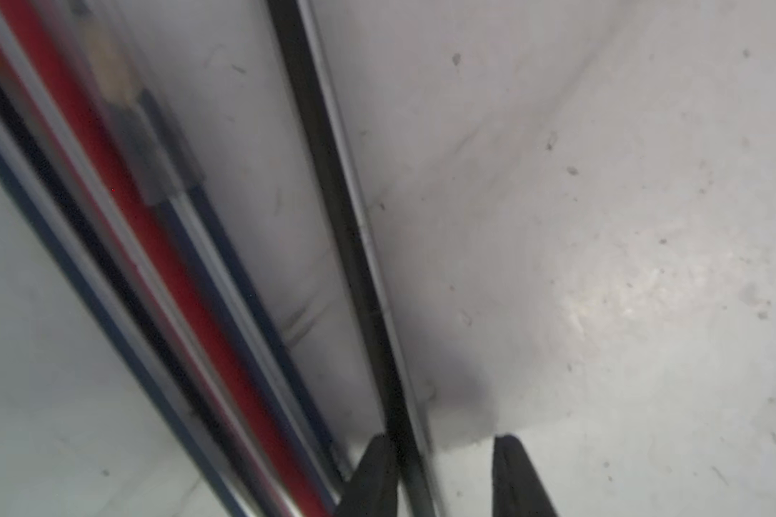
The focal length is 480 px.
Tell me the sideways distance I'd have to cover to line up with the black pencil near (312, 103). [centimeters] Something like 2.4 cm left.
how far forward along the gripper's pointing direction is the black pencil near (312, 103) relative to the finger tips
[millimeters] Approximately 15 mm.
